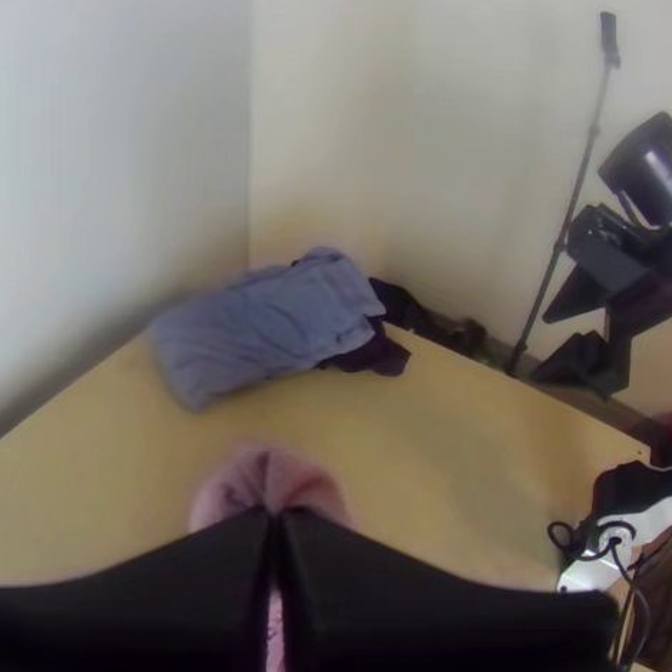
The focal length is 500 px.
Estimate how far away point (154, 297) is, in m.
0.99
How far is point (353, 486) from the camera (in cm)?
54.1
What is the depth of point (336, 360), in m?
0.68
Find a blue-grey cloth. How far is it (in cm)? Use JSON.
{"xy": [252, 333], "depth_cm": 65.6}
